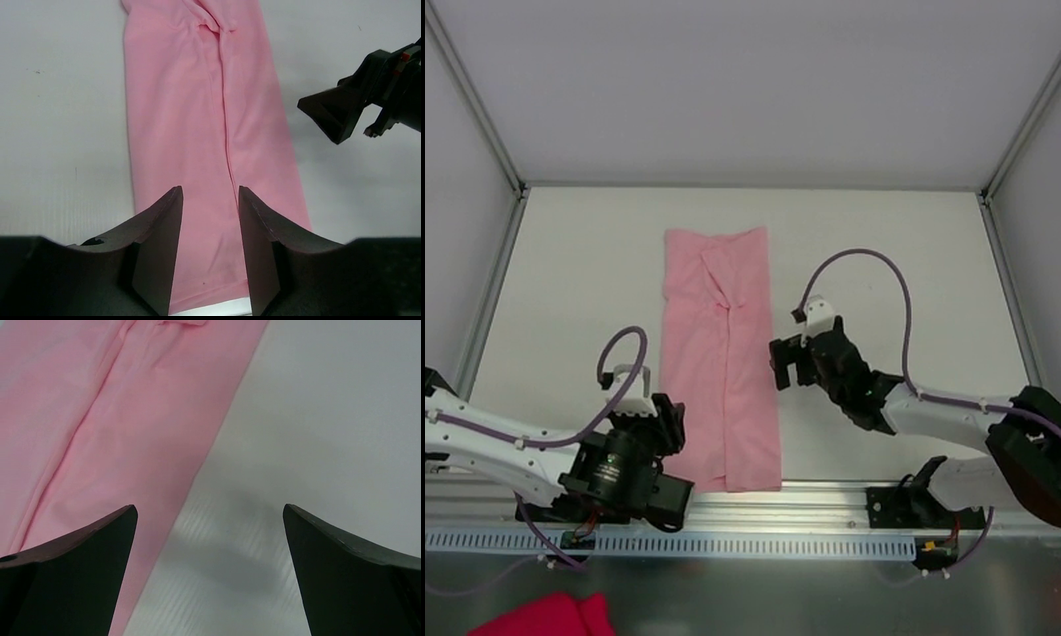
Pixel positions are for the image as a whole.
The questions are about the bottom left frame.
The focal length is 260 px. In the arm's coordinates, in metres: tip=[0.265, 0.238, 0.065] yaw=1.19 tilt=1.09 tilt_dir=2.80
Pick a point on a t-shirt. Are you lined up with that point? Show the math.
T-shirt: at (98, 405)
Spot straight below the gripper: (214, 518)
Gap right in the image ≈ -0.100 m
Gap up in the image ≈ 0.098 m
Image right, in the arm's axes = (cos(yaw), sin(yaw)) = (cos(1.19), sin(1.19)) = (0.372, 0.928)
Image up, in the arm's axes = (-sin(yaw), cos(yaw)) = (-0.928, 0.372)
Move = gap right × image right + gap up × image up = -0.100 × (0.372, 0.928) + 0.098 × (-0.928, 0.372) = (-0.128, -0.056) m
Target = tip + move = (0.265, 0.238) + (-0.128, -0.056) = (0.137, 0.182) m
Length of the move = √((-0.128)² + (-0.056)²) = 0.140 m
Lined up (within 0.02 m)? 0.140 ≥ 0.02, so no
